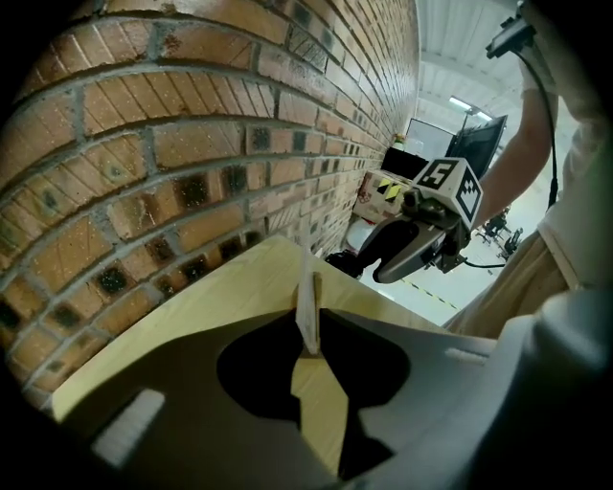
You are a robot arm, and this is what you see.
How far does the camera sit from pixel (255, 302)? Reply in plain English.
Around 0.201 metres.

What's the depth to pixel (350, 157)? Reply in plain English.
The depth is 0.523 metres.

Camera-to-pixel (318, 129) range? Reply in plain English.
It's about 0.290 metres away.

How far does pixel (381, 290) lie from the point of view of this shot? Reply in plain English.
It's roughly 1.175 metres from the lens.

